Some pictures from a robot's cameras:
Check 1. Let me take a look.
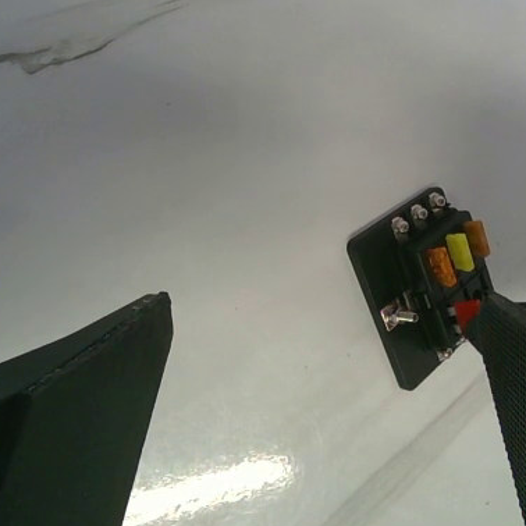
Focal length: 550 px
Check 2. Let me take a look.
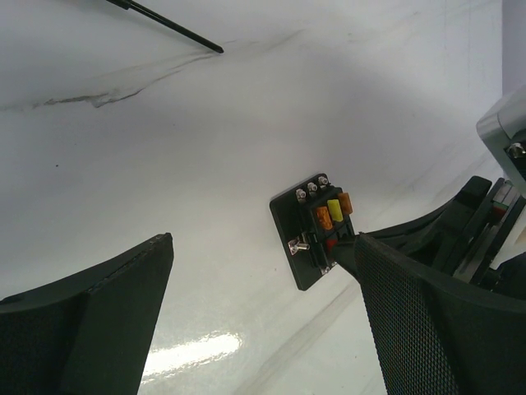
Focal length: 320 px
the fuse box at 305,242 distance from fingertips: 132 millimetres.
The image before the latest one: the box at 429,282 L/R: Right.
